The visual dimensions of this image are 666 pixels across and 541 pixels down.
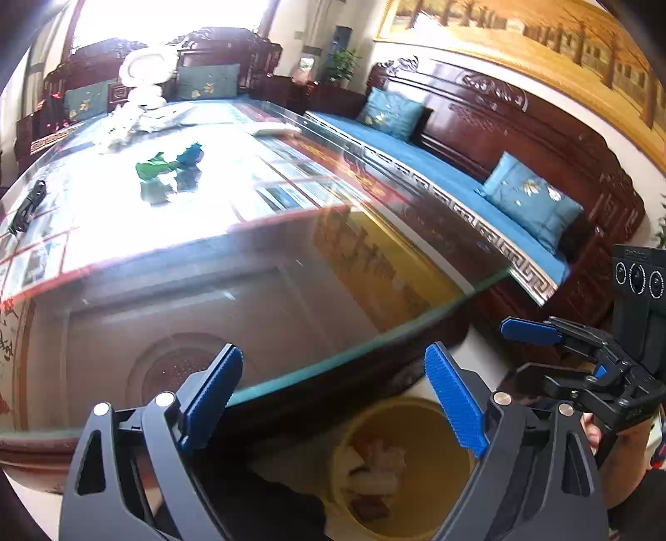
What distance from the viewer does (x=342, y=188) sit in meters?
0.379

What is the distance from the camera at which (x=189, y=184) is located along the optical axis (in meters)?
0.281

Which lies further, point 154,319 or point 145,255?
point 145,255

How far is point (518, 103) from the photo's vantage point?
0.867 metres

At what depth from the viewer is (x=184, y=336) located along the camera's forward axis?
14.4cm

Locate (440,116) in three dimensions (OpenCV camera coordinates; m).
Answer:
(0.676, -1.034, 1.297)

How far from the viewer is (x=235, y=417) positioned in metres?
0.127

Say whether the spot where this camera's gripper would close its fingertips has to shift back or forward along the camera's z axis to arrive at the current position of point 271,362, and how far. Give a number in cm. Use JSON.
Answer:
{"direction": "forward", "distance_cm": 2.2}

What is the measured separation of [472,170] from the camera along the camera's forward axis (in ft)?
4.045

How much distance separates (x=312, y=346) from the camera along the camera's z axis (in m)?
0.170

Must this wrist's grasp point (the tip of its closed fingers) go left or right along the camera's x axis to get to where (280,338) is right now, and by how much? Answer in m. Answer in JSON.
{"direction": "left", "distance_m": 0.036}

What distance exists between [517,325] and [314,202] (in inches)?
10.57

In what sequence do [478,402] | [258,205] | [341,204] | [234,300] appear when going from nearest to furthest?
[478,402] < [234,300] < [258,205] < [341,204]

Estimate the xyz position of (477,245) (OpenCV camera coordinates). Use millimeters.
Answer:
(237, -54, 377)

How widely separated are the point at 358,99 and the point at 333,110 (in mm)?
238

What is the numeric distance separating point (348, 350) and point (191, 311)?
4.52 inches

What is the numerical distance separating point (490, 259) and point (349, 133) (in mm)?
1124

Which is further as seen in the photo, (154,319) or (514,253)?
(514,253)

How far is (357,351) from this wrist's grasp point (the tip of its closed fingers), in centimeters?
5.2

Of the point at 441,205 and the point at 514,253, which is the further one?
the point at 514,253

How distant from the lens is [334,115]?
62.67 inches

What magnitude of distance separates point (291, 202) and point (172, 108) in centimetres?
56.4

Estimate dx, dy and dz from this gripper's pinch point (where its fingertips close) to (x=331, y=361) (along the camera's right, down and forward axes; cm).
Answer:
(-0.2, 2.1, 3.4)

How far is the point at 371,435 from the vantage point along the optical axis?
51.9cm

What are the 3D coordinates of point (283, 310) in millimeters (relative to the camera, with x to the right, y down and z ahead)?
(-37, 24, 185)

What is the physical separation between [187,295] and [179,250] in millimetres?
55

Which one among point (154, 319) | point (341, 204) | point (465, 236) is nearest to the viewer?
point (154, 319)
